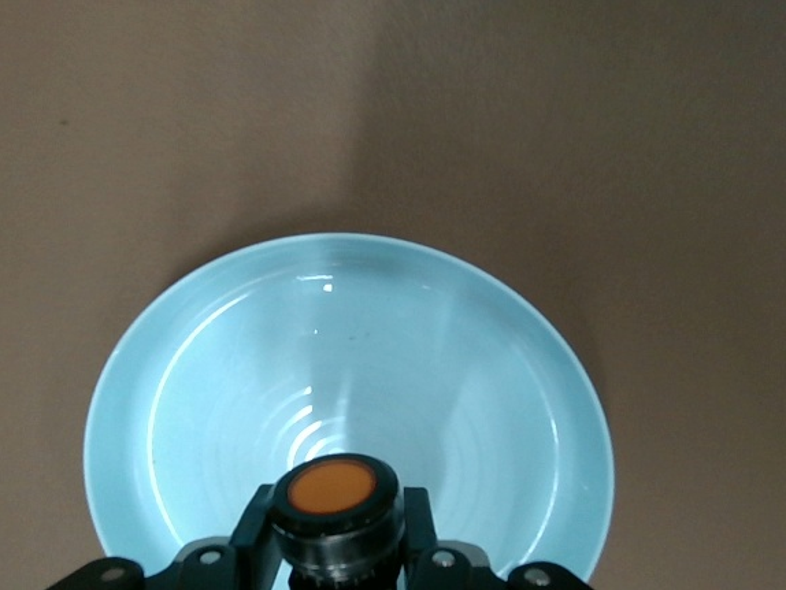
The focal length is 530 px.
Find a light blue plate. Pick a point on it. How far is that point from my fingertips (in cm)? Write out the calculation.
Where the fingertips would meet: pixel (340, 535), depth: about 16.4 cm
Light blue plate: pixel (297, 349), depth: about 18.8 cm
Forward = object depth - fingertip depth = 18.8 - 16.4 = 2.4 cm
Right of the fingertips: about -1.7 cm
Down from the fingertips: about -5.7 cm
Total distance = sqrt(forward^2 + right^2 + down^2) = sqrt(2.4^2 + (-1.7)^2 + (-5.7)^2) = 6.4 cm
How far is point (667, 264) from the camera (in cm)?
18.0
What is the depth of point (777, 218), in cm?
17.5
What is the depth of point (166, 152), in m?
0.178
